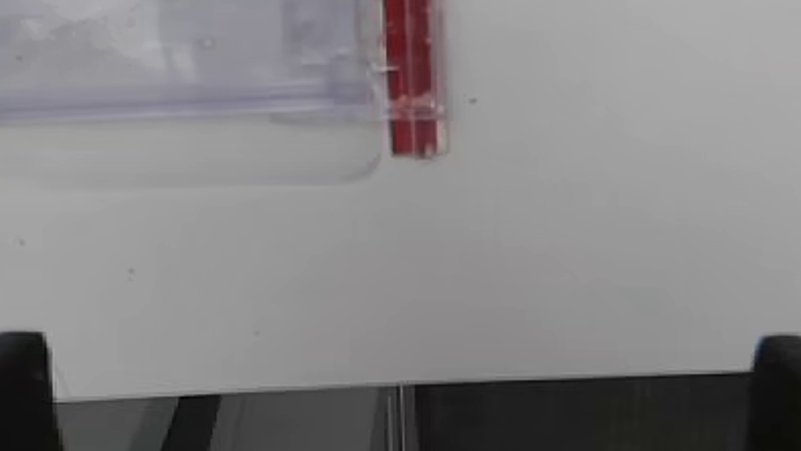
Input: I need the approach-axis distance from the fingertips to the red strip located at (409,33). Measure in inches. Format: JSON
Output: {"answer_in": 3.8}
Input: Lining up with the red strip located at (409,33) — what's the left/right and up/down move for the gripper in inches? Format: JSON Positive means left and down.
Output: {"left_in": -0.1, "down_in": -0.8}
